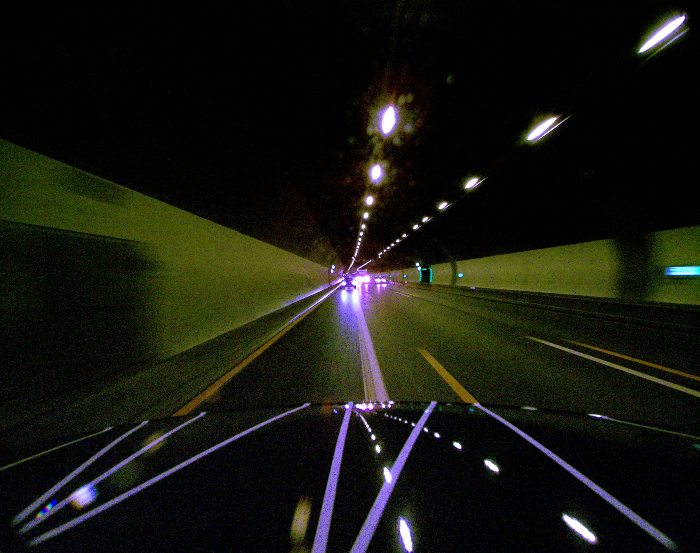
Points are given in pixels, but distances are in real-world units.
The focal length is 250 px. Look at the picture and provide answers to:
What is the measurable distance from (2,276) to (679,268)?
18.3 meters

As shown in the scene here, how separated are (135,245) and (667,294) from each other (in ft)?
58.1

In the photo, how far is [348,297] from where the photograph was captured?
1992cm

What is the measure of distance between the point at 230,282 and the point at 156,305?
296cm

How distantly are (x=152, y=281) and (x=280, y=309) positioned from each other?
724 cm

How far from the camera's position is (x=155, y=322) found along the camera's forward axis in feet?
15.1

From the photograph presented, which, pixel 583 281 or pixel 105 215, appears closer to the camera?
pixel 105 215

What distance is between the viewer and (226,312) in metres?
7.08

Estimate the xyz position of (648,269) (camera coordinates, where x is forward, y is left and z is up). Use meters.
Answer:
(10.82, -13.10, 0.44)

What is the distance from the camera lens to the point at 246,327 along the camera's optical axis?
8.00m

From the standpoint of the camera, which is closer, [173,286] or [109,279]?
[109,279]

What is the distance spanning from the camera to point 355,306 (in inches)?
505

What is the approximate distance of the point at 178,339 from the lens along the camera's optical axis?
5.07 meters

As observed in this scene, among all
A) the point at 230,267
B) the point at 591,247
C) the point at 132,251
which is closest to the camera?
the point at 132,251

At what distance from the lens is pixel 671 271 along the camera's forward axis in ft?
33.0

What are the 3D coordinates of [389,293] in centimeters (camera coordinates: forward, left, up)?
(2044, -312, -119)

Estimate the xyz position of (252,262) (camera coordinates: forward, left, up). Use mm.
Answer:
(9299, 3738, 619)

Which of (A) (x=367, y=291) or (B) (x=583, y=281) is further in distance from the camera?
(A) (x=367, y=291)

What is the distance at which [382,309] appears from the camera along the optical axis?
11341mm

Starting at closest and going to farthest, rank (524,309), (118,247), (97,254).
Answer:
1. (97,254)
2. (118,247)
3. (524,309)

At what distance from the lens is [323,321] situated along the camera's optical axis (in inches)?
364

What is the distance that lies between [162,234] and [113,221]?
99 cm

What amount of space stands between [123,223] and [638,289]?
18.2 m
